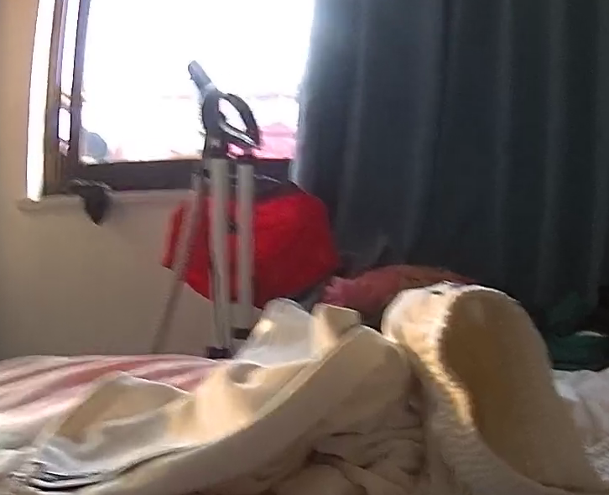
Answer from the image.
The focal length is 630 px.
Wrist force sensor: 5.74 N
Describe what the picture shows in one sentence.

Rumpled cream and striped fabrics lie in the foreground of a room, with a tripod-like stand and a red object in front of a bright window and a dark curtain.

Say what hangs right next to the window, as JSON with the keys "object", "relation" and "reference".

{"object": "dark curtain", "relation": "next to", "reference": "window"}

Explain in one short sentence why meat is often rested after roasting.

Resting helps the meat keep more of its juices when it is sliced.

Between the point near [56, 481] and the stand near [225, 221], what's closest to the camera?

The point near [56, 481]

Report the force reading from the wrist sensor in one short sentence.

The wrist force sensor reads 5.74 N.

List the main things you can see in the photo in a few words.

Window, dark curtain, tripod-like stand, red bag-like object, cream and striped cloths

